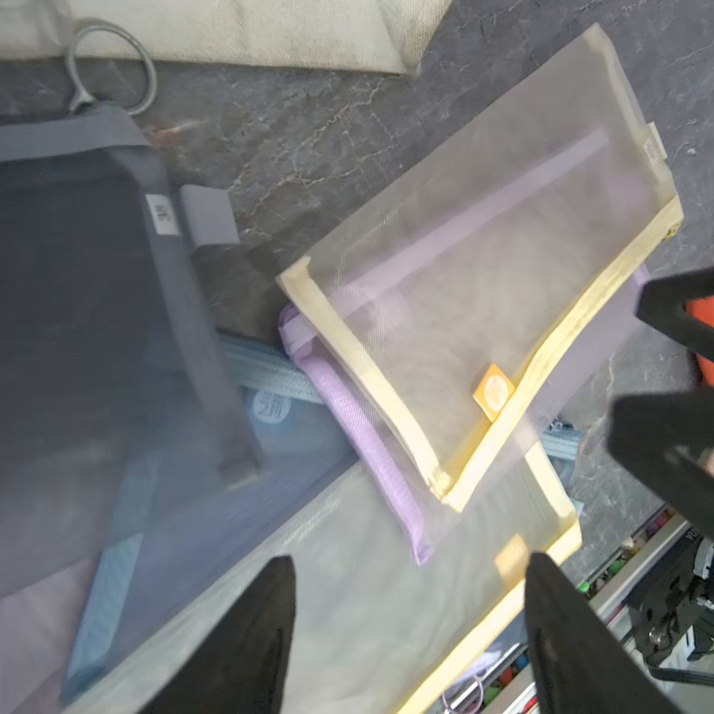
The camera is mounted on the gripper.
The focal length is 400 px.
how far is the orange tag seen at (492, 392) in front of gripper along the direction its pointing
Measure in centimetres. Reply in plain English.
Ignoring sideways offset, the orange tag seen at (492, 392) is ahead of the fingertips along the gripper's pointing direction by 10.2 cm.
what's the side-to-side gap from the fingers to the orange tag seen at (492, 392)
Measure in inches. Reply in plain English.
Laterally, the orange tag seen at (492, 392) lies away from the gripper tips by 1.8 in right.
